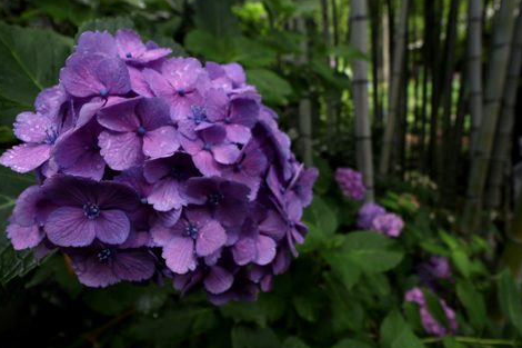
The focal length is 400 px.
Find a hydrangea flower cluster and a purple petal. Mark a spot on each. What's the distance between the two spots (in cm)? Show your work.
Hydrangea flower cluster: at (159, 171), depth ≈ 21.1 cm
Purple petal: at (26, 157), depth ≈ 20.6 cm
Offset in the image plane ≈ 6.7 cm
Depth offset = 21.1 - 20.6 = 0.5 cm
Straight-line distance = √(offset in the image plane² + depth offset²) = √(6.7² + 0.5²) = 6.7 cm
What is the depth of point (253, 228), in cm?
23.5
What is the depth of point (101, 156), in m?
0.21
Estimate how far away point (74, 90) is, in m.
0.21
